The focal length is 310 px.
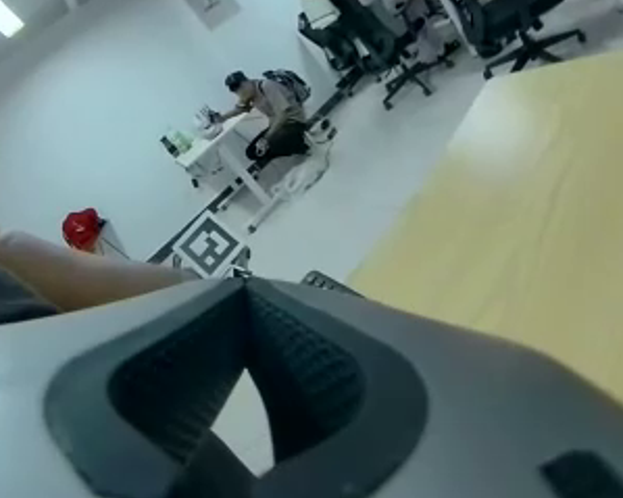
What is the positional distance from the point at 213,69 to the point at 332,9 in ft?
5.106

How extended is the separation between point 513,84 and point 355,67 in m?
3.450

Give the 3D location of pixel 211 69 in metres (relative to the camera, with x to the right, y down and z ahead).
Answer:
(-1.008, -1.812, 2.770)

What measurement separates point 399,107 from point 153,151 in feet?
7.798

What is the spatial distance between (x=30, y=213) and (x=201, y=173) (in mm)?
1849

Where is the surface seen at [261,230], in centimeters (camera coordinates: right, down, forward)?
(-38.4, -13.7, 249.1)

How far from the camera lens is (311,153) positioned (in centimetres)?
283.7

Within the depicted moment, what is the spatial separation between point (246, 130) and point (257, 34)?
1.127 metres

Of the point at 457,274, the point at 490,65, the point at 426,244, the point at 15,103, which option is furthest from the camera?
the point at 15,103

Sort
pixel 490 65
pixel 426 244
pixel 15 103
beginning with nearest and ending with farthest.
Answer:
pixel 426 244 → pixel 490 65 → pixel 15 103

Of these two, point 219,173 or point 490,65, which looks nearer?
point 490,65

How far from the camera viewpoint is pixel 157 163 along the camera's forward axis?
112.60 inches

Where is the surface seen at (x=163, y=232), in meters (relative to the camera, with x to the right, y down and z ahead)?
(-1.516, -0.106, 3.114)

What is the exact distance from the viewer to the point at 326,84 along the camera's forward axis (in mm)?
3396

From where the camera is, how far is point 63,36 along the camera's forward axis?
78.97 inches

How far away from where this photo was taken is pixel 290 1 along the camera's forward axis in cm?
287.5

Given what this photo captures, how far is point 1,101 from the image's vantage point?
1947 millimetres

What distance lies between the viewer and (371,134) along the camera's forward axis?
2433 mm

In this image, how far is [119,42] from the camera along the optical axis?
227.7 centimetres

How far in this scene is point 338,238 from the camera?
1.860m

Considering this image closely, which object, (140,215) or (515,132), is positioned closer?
(515,132)

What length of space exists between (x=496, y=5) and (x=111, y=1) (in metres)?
3.423

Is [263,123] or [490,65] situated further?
[263,123]
